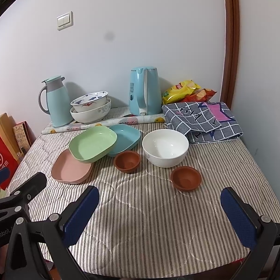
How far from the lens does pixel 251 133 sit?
1.596ft

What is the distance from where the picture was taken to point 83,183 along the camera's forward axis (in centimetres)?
35.3

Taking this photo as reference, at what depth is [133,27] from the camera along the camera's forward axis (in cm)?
50.0

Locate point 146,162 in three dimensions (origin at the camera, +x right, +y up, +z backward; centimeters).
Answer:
(1.8, -6.2, -39.8)

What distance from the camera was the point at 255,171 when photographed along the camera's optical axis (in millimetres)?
309

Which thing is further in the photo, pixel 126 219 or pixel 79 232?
pixel 126 219

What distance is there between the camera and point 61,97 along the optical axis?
1.891ft

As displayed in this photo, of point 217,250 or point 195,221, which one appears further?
point 195,221

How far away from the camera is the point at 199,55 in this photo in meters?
0.560

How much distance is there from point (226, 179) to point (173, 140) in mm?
189

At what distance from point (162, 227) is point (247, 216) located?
23.0cm

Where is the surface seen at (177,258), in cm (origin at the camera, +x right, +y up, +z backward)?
(6.0, -22.1, -19.0)

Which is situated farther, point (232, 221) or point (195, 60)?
point (195, 60)

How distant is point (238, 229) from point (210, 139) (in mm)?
420

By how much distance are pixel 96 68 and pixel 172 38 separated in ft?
1.264

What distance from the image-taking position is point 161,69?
61.9 centimetres

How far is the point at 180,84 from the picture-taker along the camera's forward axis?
0.601 m

